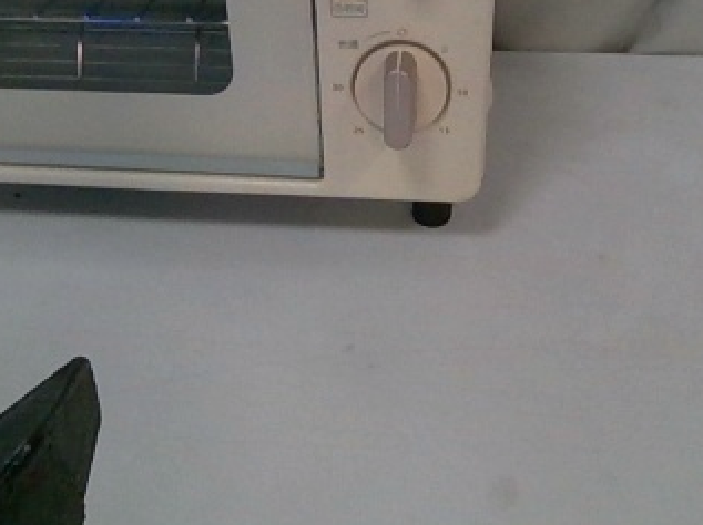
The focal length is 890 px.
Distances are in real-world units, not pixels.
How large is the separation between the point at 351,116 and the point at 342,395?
0.104m

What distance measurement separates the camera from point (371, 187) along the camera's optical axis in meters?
0.354

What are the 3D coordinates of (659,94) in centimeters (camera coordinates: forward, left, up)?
(49.6, -17.7, 9.7)

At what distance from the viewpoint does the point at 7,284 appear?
0.364 meters

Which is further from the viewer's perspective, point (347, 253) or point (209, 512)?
point (347, 253)

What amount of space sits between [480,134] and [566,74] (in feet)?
0.690

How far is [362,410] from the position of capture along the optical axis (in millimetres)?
306

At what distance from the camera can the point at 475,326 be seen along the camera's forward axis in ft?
1.114

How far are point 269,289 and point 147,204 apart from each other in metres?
0.088

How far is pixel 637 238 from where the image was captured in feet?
1.266

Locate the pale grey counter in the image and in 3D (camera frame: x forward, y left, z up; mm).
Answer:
(655, 309), at (347, -120, -18)

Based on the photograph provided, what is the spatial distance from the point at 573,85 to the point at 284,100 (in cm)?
23.5

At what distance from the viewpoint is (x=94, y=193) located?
0.416 m

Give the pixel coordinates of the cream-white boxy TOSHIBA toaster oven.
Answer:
(100,116)

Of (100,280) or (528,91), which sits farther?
(528,91)

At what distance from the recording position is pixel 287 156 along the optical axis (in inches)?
13.88

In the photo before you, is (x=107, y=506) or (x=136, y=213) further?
(x=136, y=213)

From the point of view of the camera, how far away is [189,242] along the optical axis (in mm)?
385

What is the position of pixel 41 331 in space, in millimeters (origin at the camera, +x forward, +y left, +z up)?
(340, 118, -26)
